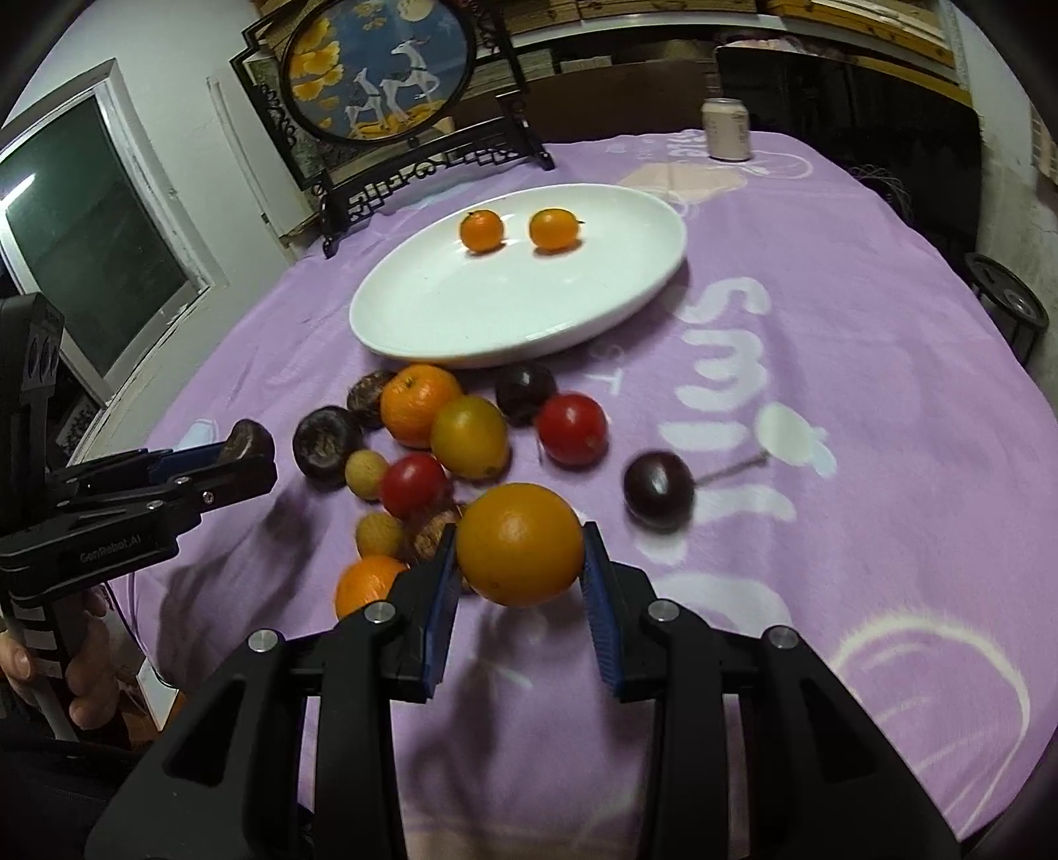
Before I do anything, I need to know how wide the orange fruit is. roughly 3.4 cm
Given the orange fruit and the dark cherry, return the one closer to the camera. the orange fruit
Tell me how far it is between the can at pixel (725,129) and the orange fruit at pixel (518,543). roughly 56.8 cm
